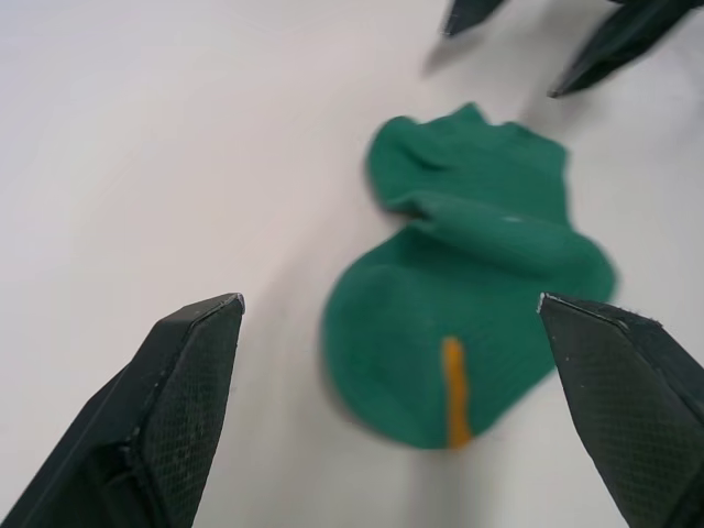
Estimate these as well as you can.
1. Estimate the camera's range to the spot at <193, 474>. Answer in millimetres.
69 millimetres
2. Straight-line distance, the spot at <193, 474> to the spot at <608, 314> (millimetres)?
78 millimetres
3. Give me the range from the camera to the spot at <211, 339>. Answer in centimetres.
8.0 centimetres
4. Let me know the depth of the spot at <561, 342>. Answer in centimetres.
9.3 centimetres
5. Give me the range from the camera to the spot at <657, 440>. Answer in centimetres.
6.3 centimetres
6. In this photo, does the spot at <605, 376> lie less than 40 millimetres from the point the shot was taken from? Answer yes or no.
No
